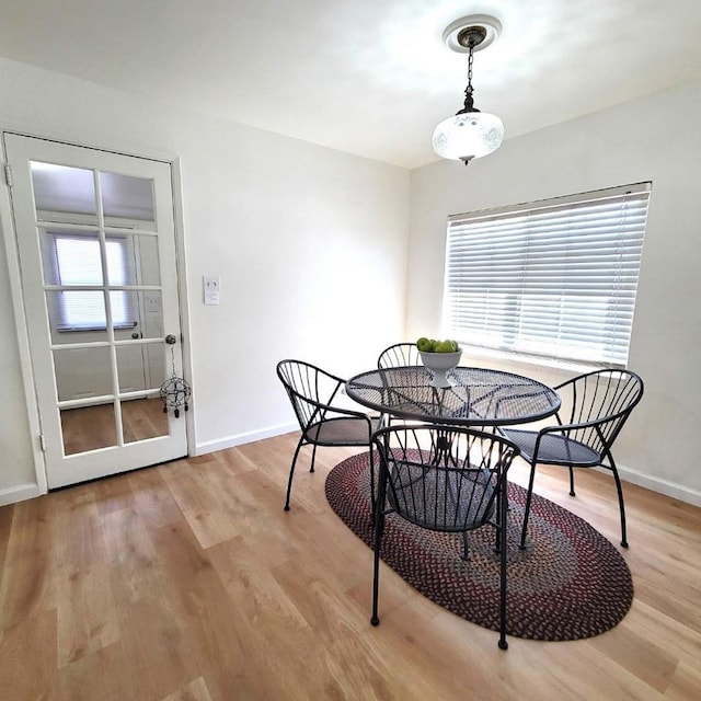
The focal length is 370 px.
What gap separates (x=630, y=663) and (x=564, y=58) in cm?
263

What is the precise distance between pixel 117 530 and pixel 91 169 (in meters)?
2.05

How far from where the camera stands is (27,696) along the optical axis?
3.81ft

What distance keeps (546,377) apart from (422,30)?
2336 millimetres

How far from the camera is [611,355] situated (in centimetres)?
254

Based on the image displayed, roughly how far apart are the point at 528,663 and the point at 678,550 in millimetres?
1146

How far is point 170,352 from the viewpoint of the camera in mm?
2613

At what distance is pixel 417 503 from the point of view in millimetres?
1460

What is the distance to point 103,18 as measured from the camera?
1656 millimetres

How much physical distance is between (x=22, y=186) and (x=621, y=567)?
359cm

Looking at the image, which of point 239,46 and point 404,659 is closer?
point 404,659

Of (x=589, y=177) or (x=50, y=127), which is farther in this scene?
(x=589, y=177)

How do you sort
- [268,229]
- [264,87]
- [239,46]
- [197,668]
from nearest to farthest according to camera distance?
[197,668], [239,46], [264,87], [268,229]

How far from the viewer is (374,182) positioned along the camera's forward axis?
350 centimetres

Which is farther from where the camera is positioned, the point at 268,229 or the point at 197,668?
the point at 268,229

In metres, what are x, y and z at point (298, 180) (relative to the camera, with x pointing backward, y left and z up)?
(-3.03, 0.42, 1.38)

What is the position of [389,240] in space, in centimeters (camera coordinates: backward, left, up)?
(-371, -39, 109)

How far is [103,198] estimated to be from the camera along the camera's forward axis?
7.48 feet

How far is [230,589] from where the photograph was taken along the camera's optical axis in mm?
1582

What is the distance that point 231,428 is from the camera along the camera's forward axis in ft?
9.77

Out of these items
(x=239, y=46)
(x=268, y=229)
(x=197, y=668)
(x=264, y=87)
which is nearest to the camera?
(x=197, y=668)

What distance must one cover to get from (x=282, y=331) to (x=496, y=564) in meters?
2.20

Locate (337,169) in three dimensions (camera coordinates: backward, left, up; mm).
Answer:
(-3244, 109, 1573)
